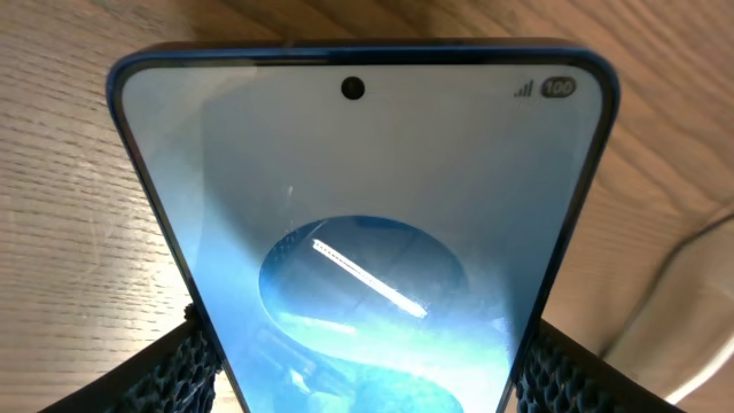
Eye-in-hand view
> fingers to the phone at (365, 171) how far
0.05 meters from the fingertips.
